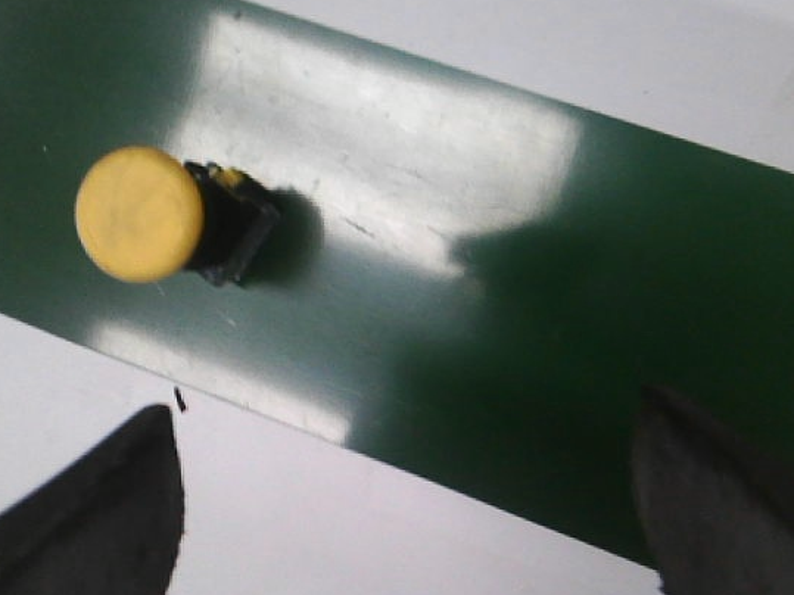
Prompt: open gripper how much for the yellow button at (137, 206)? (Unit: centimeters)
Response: roughly 4 centimeters

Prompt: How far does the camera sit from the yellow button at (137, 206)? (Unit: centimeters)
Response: roughly 21 centimeters

